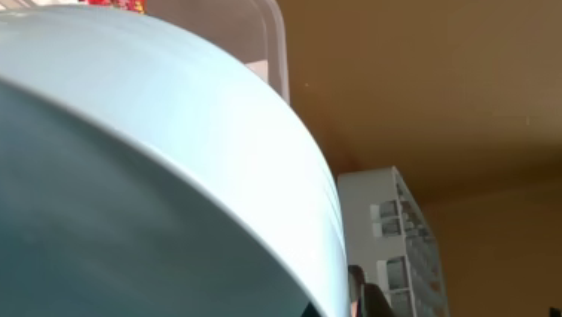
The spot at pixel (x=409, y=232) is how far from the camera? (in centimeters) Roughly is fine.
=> 83 centimeters
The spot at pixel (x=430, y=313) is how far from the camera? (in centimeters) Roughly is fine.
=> 89 centimeters
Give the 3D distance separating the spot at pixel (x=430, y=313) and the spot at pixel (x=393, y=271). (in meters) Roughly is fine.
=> 0.22 meters
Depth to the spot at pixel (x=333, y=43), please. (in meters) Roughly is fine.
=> 0.71 meters
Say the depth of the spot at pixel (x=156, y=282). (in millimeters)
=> 142 millimeters
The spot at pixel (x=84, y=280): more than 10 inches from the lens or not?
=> no
